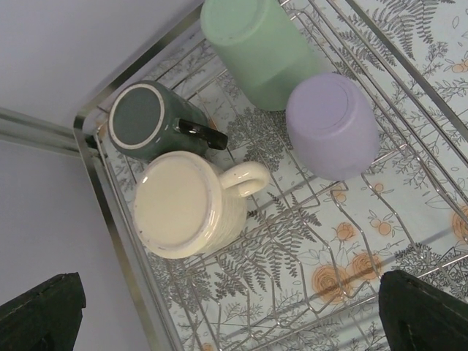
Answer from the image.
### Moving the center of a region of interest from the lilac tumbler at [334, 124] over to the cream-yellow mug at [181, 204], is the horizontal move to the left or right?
left

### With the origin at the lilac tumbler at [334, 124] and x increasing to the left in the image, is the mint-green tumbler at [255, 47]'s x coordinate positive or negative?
positive

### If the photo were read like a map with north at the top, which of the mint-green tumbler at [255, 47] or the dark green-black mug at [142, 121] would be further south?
the dark green-black mug

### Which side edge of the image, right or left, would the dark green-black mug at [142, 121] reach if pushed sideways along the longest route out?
right

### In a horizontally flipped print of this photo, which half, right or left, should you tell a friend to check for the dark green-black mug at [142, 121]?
right

